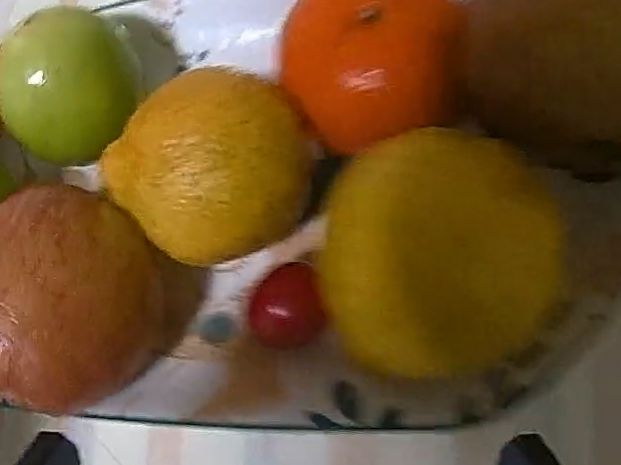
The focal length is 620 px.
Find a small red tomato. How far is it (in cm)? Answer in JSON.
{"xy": [287, 311], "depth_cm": 17.1}
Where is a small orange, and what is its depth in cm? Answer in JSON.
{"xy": [371, 40], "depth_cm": 15.9}
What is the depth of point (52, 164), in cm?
20.9
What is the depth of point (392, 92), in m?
0.16
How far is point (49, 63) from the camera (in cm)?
18.2
